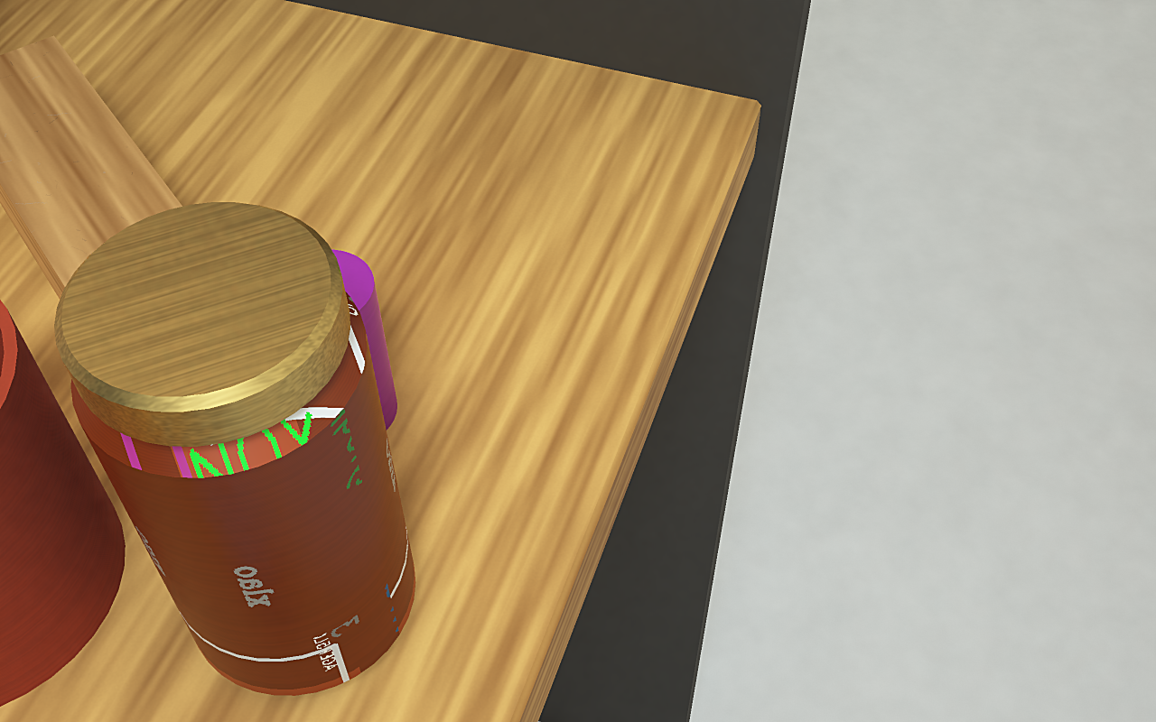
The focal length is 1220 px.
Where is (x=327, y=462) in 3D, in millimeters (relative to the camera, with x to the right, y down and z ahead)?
(-52, 21, 253)

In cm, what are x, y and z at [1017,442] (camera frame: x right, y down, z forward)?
(43.2, 8.0, 120.4)

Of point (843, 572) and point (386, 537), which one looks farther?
point (843, 572)

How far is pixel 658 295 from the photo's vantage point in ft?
1.35

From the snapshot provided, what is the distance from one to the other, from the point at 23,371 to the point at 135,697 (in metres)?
0.09

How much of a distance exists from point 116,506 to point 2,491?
81 millimetres

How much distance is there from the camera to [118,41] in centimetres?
50.2

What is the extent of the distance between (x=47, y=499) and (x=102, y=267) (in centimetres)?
8.0

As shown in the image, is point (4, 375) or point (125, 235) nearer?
point (125, 235)

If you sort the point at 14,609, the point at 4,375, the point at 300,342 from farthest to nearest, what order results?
the point at 14,609
the point at 4,375
the point at 300,342

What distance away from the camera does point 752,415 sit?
1.23 meters

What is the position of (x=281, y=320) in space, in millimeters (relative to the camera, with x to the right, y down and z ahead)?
(-58, -8, 237)

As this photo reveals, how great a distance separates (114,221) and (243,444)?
0.546 feet

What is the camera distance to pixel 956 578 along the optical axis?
3.635ft

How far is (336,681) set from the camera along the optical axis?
0.32 m

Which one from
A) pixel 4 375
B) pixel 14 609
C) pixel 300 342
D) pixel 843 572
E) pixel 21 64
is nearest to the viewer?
pixel 300 342

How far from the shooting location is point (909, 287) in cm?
133.6

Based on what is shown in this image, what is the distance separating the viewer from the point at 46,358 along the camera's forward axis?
0.40 meters

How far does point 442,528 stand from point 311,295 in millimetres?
129

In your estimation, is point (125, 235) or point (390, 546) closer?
point (125, 235)

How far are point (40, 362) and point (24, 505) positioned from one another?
0.388ft

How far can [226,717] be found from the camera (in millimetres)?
318

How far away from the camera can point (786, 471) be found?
3.878 feet
